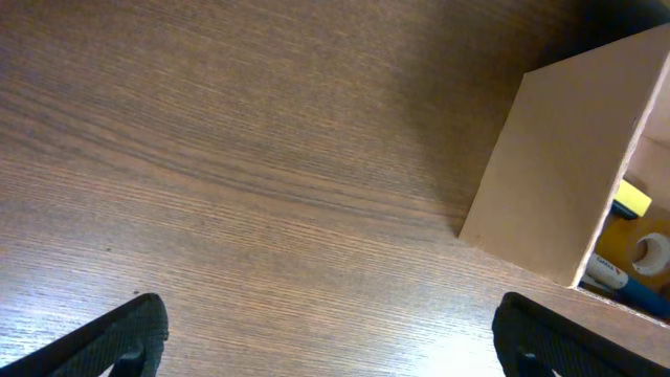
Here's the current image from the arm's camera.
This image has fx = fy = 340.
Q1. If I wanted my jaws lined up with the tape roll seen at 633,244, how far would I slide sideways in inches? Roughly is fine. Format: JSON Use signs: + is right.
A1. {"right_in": 9}

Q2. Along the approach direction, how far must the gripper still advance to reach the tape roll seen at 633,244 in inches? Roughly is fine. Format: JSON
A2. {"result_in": 6}

